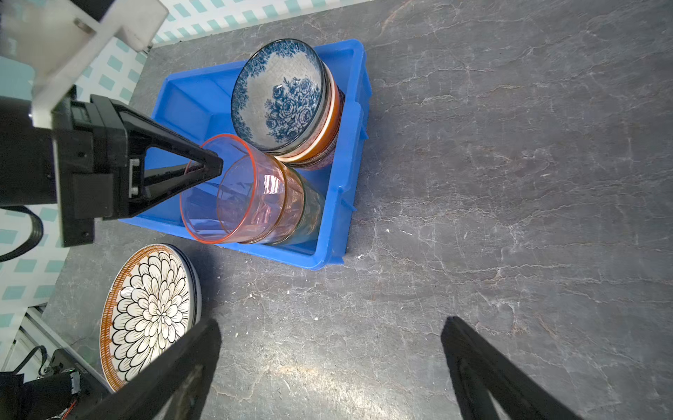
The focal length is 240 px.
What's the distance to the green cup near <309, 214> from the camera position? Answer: 26 centimetres.
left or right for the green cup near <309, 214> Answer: Left.
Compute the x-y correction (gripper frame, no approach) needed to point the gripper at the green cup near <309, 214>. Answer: Left by 2 centimetres, then down by 4 centimetres.
